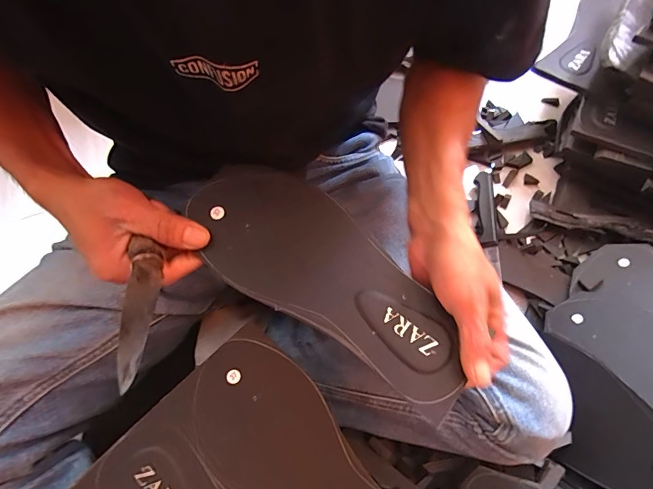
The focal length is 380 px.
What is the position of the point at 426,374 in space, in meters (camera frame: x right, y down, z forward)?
(0.072, 0.092, 0.261)

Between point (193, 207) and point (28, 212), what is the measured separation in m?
0.472

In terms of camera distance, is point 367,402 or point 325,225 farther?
point 367,402

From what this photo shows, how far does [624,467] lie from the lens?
300 mm

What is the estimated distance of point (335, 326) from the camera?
0.925ft

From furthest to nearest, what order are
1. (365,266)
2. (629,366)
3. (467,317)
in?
1. (629,366)
2. (365,266)
3. (467,317)

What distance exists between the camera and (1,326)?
36.1 centimetres

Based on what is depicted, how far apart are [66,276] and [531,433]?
438mm

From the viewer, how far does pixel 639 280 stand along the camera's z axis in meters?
0.387

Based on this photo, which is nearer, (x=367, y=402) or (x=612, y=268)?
(x=367, y=402)

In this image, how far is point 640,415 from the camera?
30.2 centimetres

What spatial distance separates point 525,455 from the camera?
303 millimetres

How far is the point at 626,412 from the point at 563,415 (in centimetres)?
7.0

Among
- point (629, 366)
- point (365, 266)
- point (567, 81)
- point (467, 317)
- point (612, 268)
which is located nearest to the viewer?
point (467, 317)

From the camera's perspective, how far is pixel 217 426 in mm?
311

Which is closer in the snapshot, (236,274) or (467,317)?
(467,317)

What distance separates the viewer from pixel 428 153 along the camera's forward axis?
31.1cm

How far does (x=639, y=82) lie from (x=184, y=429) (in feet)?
1.889

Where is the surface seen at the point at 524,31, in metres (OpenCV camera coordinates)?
(0.155, -0.166, 0.279)

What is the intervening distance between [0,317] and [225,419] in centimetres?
22.3

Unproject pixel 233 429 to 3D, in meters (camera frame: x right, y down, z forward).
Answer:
(-0.072, 0.147, 0.310)

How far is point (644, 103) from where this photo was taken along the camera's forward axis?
402 mm

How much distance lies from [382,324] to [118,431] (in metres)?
0.307
